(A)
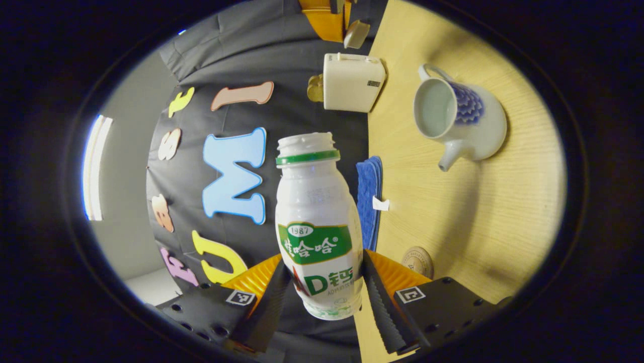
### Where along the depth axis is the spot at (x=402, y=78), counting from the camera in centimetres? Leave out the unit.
23.4

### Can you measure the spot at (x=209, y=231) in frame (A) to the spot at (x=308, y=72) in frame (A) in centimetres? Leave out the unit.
84.6

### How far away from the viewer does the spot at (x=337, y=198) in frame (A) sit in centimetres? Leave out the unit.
9.2

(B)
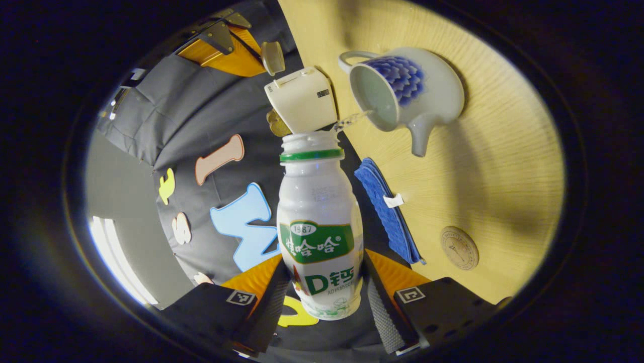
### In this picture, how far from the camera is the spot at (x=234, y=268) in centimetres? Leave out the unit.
53.5

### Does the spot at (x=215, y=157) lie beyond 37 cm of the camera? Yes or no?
yes

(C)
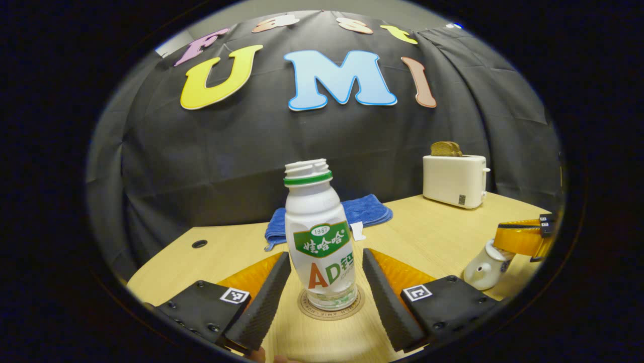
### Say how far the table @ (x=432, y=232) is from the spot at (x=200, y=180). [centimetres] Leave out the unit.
65.5

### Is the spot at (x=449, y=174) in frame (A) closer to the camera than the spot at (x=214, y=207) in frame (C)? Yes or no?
yes

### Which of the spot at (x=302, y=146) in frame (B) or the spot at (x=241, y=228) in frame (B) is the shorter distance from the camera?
spot at (x=302, y=146) in frame (B)

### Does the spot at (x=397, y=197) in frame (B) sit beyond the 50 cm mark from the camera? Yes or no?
no

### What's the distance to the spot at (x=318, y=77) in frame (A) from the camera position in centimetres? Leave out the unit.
35.6

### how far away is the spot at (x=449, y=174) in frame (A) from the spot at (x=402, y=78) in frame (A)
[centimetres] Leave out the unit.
24.7

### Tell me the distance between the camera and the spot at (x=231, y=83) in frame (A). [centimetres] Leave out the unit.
50.3

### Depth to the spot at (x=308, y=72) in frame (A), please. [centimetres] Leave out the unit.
48.5

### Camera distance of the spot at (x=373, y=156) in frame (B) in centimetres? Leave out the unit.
37.9

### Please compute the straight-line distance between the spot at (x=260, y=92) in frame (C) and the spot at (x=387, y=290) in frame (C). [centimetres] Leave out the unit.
55.2

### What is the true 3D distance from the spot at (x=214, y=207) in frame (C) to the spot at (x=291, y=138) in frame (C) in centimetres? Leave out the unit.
35.5

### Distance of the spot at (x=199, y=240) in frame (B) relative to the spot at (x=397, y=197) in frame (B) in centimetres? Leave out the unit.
84.3

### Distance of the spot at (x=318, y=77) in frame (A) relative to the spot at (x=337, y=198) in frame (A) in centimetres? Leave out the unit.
43.6

